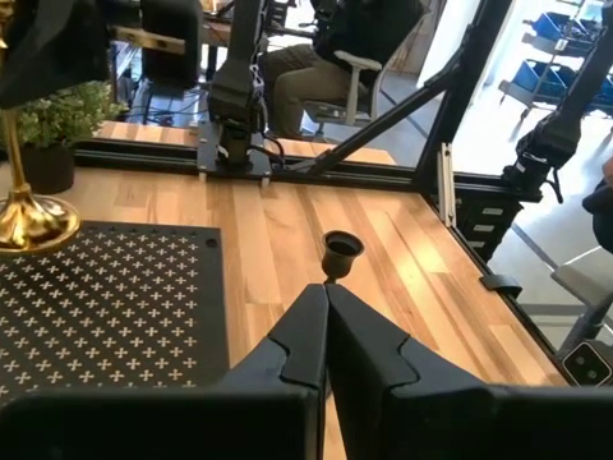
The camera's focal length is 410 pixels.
How much distance separates the camera from the spot at (473, 139)?
A. 1916 millimetres
B. 5693 millimetres
C. 3303 millimetres
Answer:
C. 3303 millimetres
How much distance lies between the spot at (520, 46) and the spot at (125, 265), point to point?
A. 2508 millimetres
B. 4780 millimetres
Answer:
B. 4780 millimetres
What's the straight distance from the spot at (567, 106) over to the spot at (319, 309)?
A. 1708 millimetres
B. 886 millimetres
C. 3291 millimetres
D. 460 millimetres
Answer:
B. 886 millimetres
Need the farther of the spot at (302, 355) and the spot at (31, 74) from the camera.
A. the spot at (31, 74)
B. the spot at (302, 355)
Answer:
A. the spot at (31, 74)
Need depth of the spot at (567, 106) from the camera.
A. 1384 millimetres
B. 788 millimetres
Answer:
B. 788 millimetres
